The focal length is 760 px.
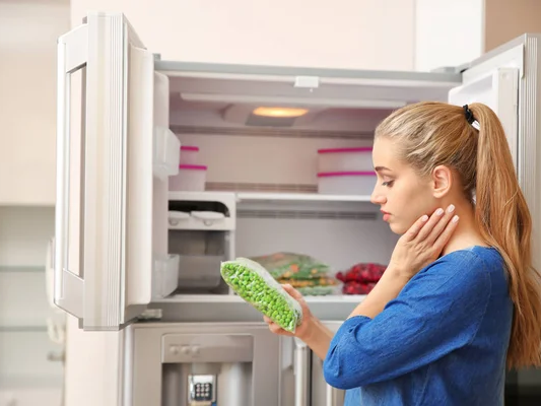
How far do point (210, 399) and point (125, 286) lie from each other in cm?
41

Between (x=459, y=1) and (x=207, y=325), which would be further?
(x=459, y=1)

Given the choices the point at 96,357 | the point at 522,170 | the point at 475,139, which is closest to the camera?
the point at 475,139

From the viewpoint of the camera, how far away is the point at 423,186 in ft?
3.56

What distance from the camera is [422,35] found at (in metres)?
2.17

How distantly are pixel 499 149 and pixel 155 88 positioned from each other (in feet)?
2.78

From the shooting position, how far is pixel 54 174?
87.5 inches

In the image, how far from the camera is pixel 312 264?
6.32 ft

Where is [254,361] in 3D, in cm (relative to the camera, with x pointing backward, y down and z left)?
(-173, 36, 4)

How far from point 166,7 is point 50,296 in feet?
2.98

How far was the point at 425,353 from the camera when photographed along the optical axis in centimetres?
100

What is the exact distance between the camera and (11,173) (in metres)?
2.22

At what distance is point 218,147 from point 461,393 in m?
1.36

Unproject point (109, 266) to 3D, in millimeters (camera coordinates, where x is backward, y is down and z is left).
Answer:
(-1434, 120, 305)

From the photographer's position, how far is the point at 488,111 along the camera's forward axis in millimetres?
1113

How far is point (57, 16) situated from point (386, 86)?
3.44 feet

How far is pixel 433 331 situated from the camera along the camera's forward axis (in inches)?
39.0

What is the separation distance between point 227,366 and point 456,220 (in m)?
0.87

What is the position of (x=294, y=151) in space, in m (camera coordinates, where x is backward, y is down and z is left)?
(-2.29, -0.16, -0.07)

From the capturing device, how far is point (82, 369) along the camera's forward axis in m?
2.03

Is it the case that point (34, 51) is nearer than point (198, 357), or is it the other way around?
point (198, 357)

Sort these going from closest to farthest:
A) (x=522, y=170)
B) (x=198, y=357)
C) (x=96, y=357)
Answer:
(x=522, y=170)
(x=198, y=357)
(x=96, y=357)

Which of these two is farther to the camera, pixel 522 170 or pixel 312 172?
pixel 312 172
